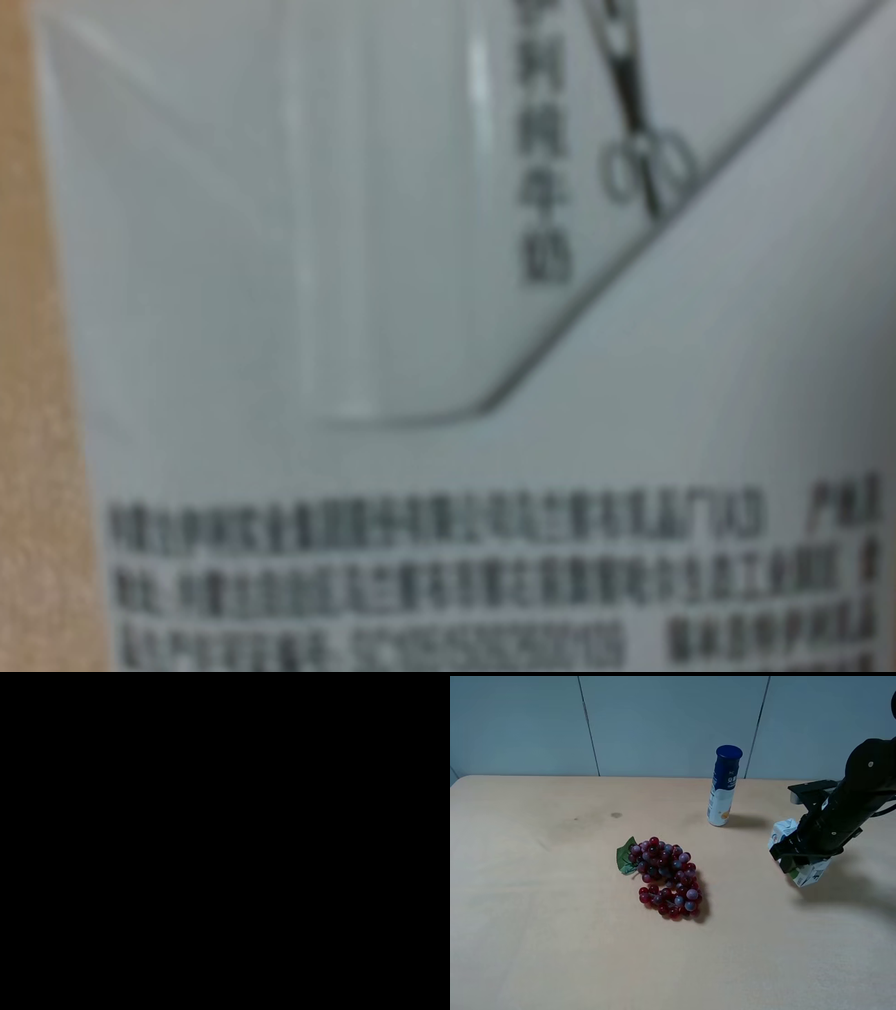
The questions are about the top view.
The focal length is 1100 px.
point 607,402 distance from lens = 6.8 cm.
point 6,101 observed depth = 14.5 cm.
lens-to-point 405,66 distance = 6.5 cm.
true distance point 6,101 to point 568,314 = 10.5 cm.
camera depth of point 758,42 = 6.6 cm.
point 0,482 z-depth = 15.4 cm.
